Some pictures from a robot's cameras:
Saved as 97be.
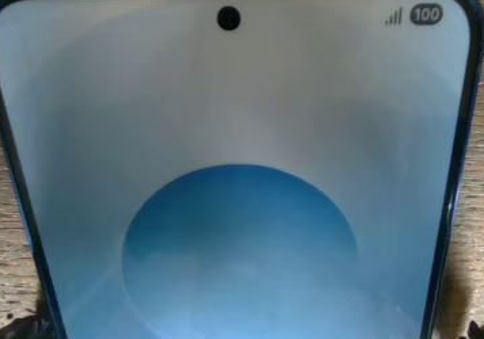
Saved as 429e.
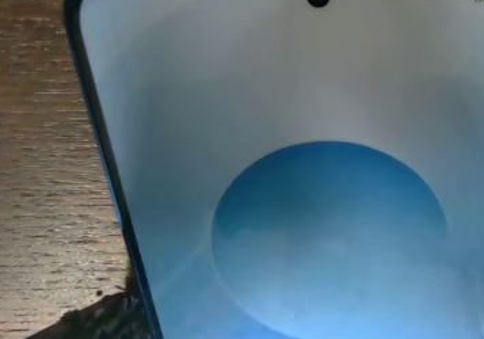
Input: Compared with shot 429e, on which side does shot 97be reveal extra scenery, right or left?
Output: right
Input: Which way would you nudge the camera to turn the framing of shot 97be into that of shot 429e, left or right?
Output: left
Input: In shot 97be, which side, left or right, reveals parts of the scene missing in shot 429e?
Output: right
